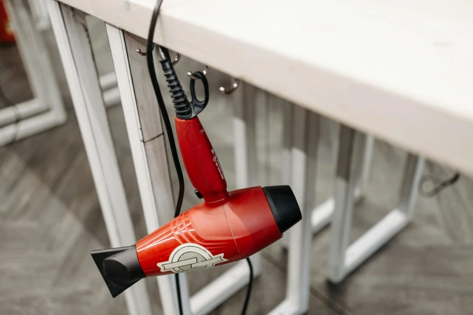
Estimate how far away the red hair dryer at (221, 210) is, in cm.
50.3
